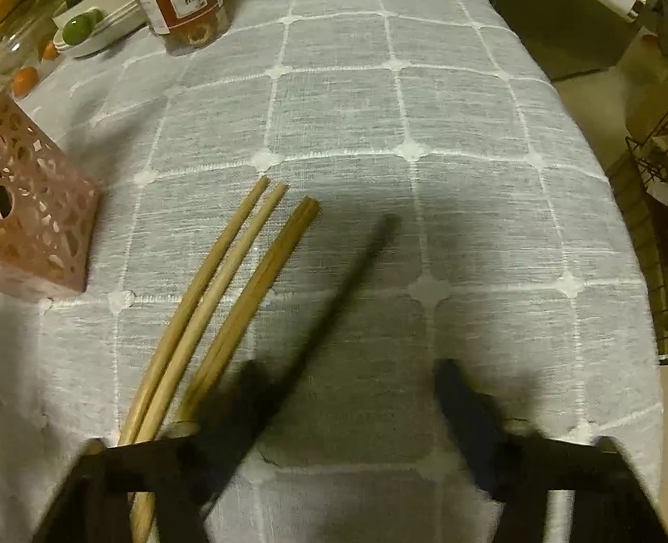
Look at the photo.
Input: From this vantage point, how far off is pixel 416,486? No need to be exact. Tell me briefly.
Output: It's about 4 inches away.
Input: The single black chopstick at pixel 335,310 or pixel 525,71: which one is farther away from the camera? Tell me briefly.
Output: Pixel 525,71 is further.
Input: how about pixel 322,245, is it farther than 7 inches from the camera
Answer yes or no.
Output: no
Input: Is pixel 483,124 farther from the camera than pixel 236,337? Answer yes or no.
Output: yes
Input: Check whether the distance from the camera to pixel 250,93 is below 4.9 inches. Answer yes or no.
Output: no
